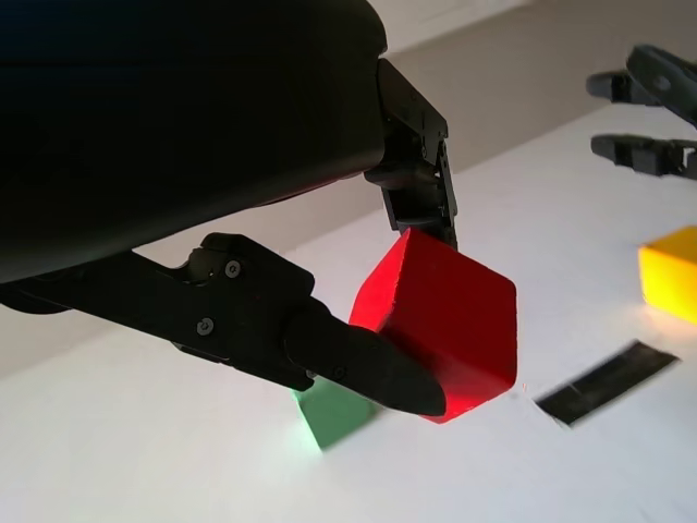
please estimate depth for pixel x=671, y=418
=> 239 mm
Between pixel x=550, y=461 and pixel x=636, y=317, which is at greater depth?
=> Pixel x=636, y=317
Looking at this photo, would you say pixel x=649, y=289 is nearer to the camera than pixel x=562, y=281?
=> Yes
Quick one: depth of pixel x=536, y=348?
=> 306 mm
